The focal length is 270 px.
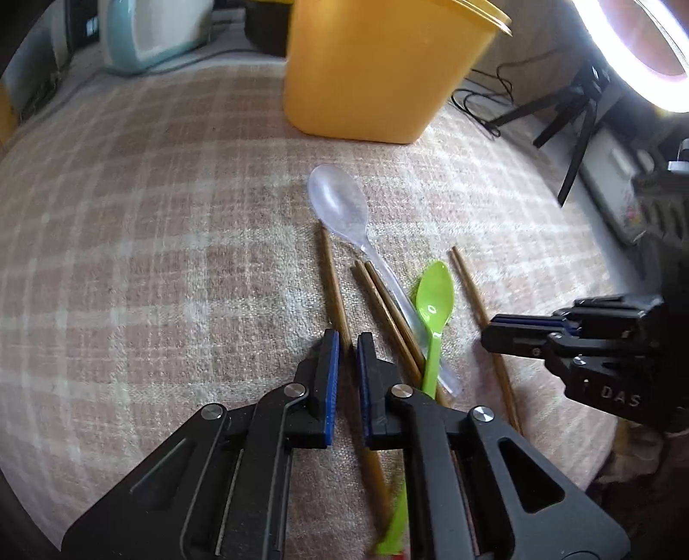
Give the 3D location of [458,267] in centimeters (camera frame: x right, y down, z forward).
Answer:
(7.7, -0.3, 16.8)

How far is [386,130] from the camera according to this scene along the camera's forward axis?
18.6 centimetres

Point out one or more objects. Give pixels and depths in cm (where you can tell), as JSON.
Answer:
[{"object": "green spoon", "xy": [435, 302], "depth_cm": 14.6}, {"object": "clear spoon", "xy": [340, 203]}, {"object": "checked cloth", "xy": [151, 216], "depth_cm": 12.5}, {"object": "yellow container", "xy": [379, 69], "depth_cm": 12.8}]

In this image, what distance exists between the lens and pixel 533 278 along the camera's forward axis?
0.190 metres

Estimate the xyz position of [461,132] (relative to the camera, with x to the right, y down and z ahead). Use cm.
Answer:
(13.3, -16.1, 25.3)

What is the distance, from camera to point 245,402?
0.105 meters

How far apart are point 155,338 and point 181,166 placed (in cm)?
11.2

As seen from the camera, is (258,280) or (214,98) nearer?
(258,280)

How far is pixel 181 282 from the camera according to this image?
0.118 meters

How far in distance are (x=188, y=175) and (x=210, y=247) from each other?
0.059 meters

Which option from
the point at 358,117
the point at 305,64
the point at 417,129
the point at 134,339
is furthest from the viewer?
the point at 417,129

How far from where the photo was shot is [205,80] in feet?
0.611

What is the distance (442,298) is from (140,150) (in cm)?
23.7

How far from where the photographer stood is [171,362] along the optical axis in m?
0.101

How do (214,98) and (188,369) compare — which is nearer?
(188,369)

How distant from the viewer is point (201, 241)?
0.129 m

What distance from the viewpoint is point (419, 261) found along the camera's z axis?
6.34 inches

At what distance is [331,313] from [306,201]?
0.069m
